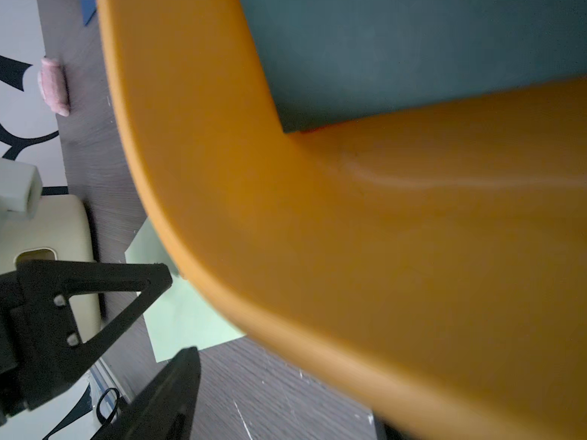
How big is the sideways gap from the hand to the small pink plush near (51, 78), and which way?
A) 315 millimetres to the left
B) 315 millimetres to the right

A) 315 millimetres to the left

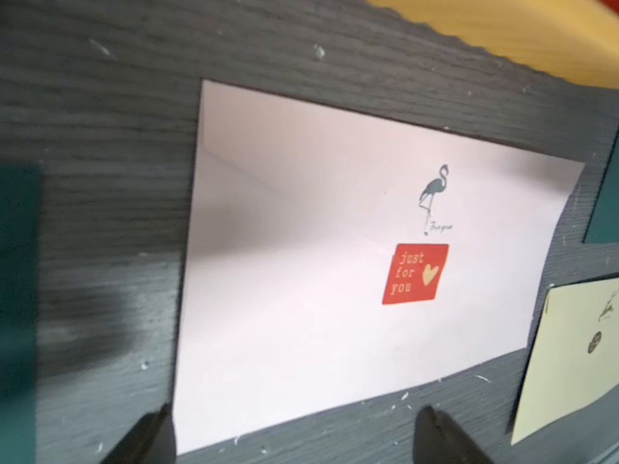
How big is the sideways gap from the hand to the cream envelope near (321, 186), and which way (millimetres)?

12 millimetres to the right

